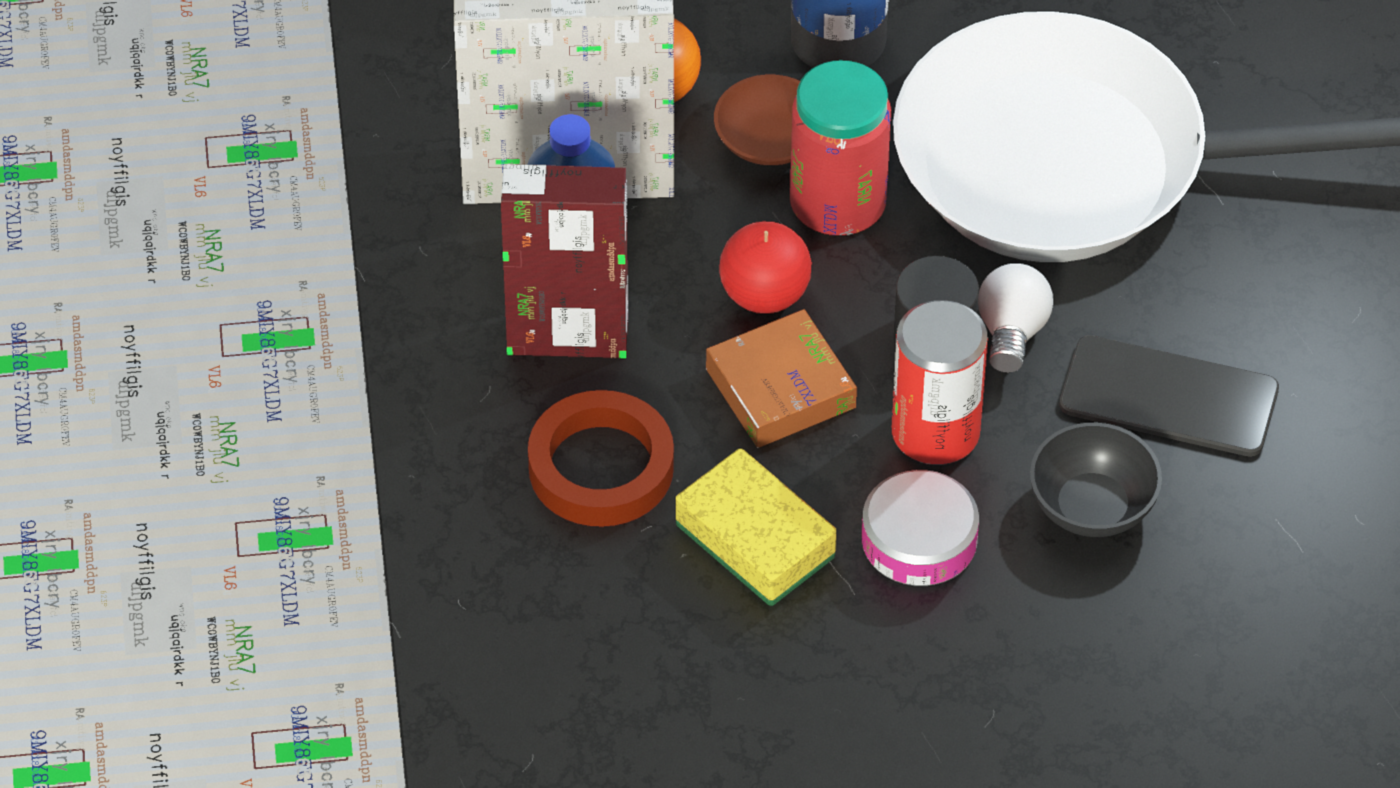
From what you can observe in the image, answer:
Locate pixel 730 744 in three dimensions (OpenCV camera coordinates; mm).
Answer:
(22, 251, 3721)

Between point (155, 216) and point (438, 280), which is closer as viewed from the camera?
point (438, 280)

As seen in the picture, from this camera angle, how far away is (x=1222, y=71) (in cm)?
410.7

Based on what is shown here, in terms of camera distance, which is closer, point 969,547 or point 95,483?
point 969,547

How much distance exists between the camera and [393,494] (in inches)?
151.73

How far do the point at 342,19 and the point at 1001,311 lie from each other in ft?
1.998

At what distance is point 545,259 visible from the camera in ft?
12.597

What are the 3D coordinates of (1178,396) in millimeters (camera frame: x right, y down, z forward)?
(359, 2, 3901)

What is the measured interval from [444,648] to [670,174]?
0.454m

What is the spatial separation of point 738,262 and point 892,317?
13.0 centimetres

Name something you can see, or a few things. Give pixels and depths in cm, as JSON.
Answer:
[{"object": "can", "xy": [920, 527], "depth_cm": 379.4}, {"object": "box", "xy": [565, 260], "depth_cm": 384.0}]

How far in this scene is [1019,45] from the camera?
4091mm

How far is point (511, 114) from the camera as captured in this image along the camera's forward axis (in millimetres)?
3940

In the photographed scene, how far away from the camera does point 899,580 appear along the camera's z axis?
3.801m

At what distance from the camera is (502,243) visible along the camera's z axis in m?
3.999

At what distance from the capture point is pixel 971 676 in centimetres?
375.7

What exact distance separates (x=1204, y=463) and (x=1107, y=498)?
82 mm

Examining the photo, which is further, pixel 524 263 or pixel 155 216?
pixel 155 216
